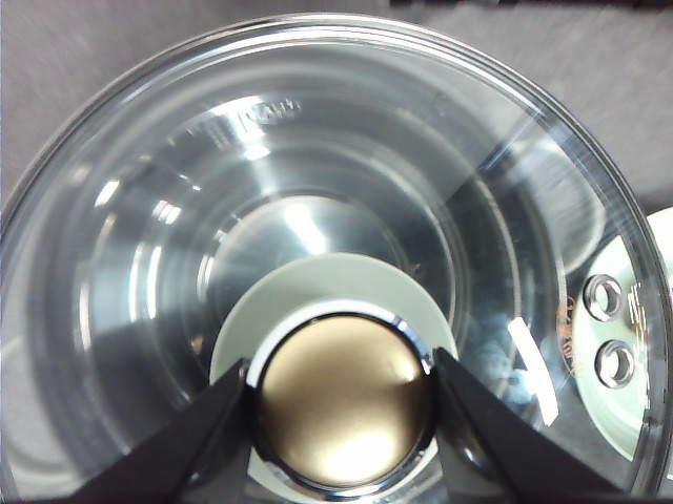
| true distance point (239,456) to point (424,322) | 0.059 m |
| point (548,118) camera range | 0.182 m |
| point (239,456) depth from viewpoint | 0.099 m |
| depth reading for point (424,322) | 0.132 m |
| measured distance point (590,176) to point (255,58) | 0.135 m |
